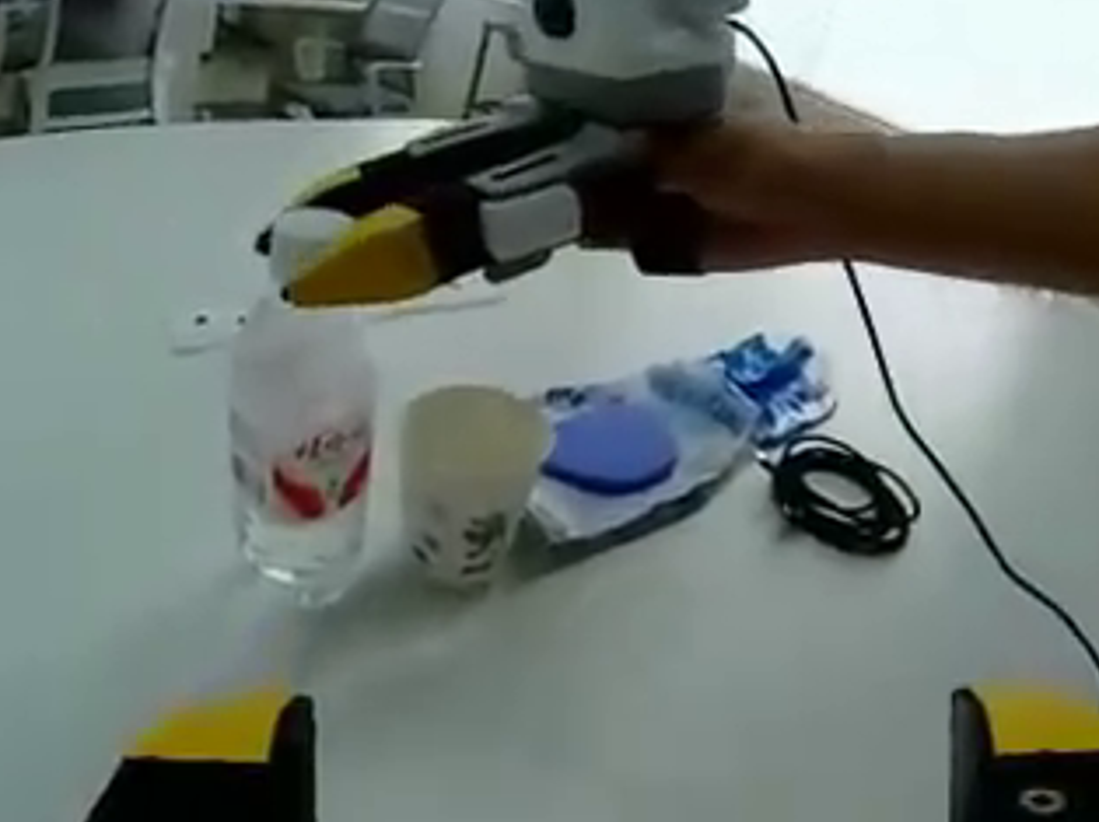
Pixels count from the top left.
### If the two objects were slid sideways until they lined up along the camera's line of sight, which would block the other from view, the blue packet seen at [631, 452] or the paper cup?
The paper cup

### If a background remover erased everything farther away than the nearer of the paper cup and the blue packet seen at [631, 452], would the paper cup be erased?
No

